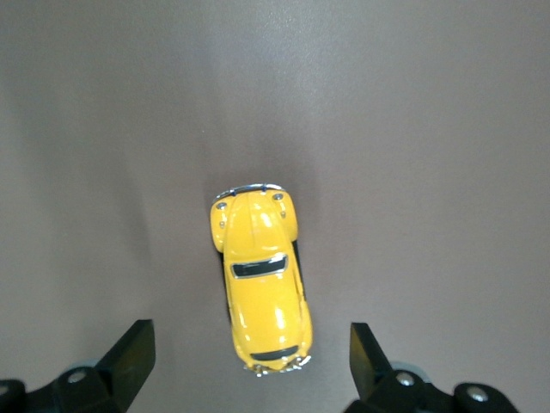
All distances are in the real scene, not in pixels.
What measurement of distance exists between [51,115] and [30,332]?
128mm

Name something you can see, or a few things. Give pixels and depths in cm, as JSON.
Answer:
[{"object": "yellow beetle car", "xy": [259, 282], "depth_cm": 17.2}]

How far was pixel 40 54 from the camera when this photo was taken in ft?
0.595

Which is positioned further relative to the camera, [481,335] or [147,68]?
[481,335]

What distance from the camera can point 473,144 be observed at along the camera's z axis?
0.675 ft

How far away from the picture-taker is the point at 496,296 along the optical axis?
217 millimetres

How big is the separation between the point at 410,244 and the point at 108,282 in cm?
18.6

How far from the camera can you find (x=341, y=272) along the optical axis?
0.682 ft

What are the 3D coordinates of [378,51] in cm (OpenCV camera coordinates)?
(6.0, -9.3, 19.5)

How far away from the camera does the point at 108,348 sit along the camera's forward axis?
0.201 meters

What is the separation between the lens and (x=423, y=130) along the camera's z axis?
0.202m

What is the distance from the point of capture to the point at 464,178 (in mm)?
207

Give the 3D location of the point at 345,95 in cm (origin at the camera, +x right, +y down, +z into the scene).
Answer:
(4.1, -6.7, 19.6)

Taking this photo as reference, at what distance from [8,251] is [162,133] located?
113 millimetres

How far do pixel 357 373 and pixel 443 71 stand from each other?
0.580ft

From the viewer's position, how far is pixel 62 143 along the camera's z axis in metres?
0.187

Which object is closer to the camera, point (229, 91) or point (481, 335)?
point (229, 91)

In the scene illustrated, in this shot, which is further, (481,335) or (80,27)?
(481,335)
